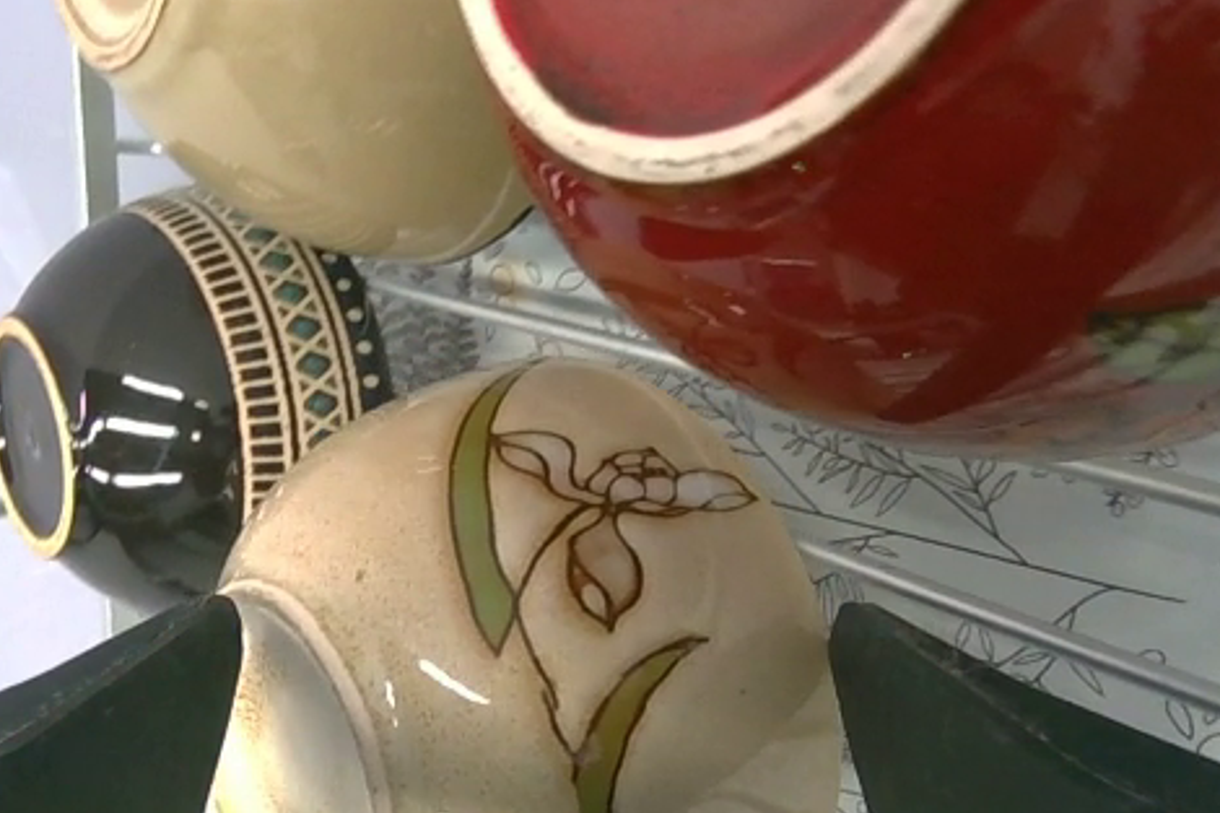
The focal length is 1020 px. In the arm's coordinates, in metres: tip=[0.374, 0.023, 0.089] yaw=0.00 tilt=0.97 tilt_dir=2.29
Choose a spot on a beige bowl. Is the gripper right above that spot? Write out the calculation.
Beige bowl: pixel (530, 767)
Where the gripper would land: (533, 626)
Gap right in the image: about 0.018 m
Gap up in the image: about -0.009 m
Image right, in the arm's axes = (cos(yaw), sin(yaw)) = (cos(0.00), sin(0.00)) = (1.000, 0.000)
Image up, in the arm's axes = (-sin(yaw), cos(yaw)) = (0.000, 1.000)
Move = gap right * image right + gap up * image up = 0.018 * (1.000, 0.000) + (-0.009) * (0.000, 1.000) = (0.018, -0.009) m
Goal = tip + move = (0.374, 0.023) + (0.018, -0.009) = (0.392, 0.014) m
Distance to move = sqrt(0.018^2 + (-0.009)^2) = 0.02012 m
Lined up (within 0.02 m)? 0.02012 >= 0.02, so no
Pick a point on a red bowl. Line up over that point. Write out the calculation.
Red bowl: pixel (987, 162)
Where the gripper would land: (533, 626)
Gap right in the image: about 0.071 m
Gap up in the image: about 0.057 m
Image right, in the arm's axes = (cos(yaw), sin(yaw)) = (cos(0.00), sin(0.00)) = (1.000, 0.000)
Image up, in the arm's axes = (-sin(yaw), cos(yaw)) = (0.000, 1.000)
Move = gap right * image right + gap up * image up = 0.071 * (1.000, 0.000) + 0.057 * (0.000, 1.000) = (0.071, 0.057) m
Goal = tip + move = (0.374, 0.023) + (0.071, 0.057) = (0.445, 0.080) m
Distance to move = sqrt(0.071^2 + 0.057^2) = 0.091 m
Lined up to begin with (within 0.02 m)? 0.091 >= 0.02, so no
